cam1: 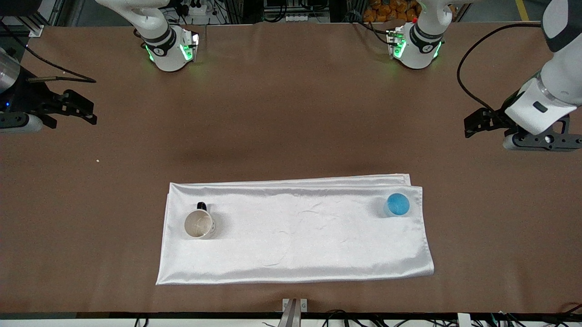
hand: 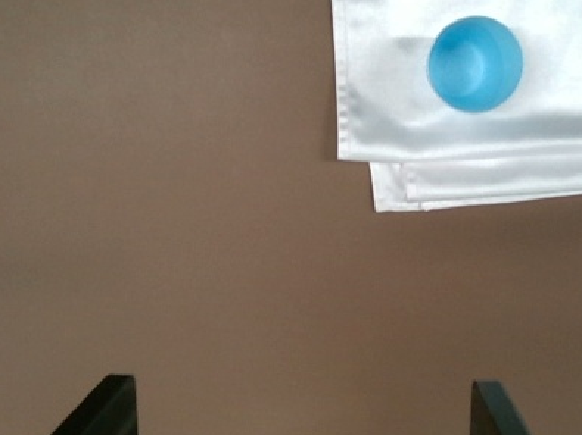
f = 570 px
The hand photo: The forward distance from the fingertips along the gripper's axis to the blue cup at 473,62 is thirteen inches.
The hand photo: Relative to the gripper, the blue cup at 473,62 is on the right.
